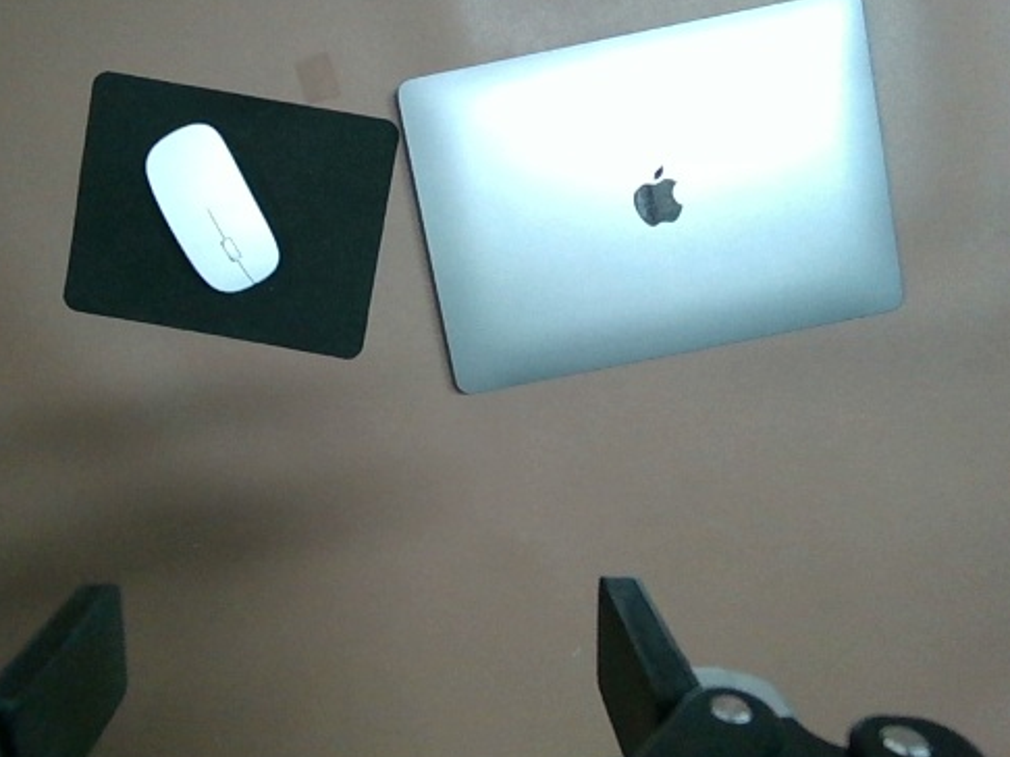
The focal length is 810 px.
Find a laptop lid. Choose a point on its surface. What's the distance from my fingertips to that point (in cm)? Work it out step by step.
Where the fingertips would meet: at (365, 598), depth ≈ 16.4 cm
Laptop lid: at (670, 190), depth ≈ 52.4 cm
Forward = object depth - fingertip depth = 52.4 - 16.4 = 36.0 cm
Right of the fingertips ≈ 17.6 cm
Down from the fingertips ≈ -13.0 cm
Straight-line distance = sqrt(forward^2 + right^2 + down^2) = sqrt(36.0^2 + 17.6^2 + (-13.0)^2) = 42.1 cm
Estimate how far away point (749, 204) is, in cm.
52.4
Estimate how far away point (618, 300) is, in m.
0.533
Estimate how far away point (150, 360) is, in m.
0.552
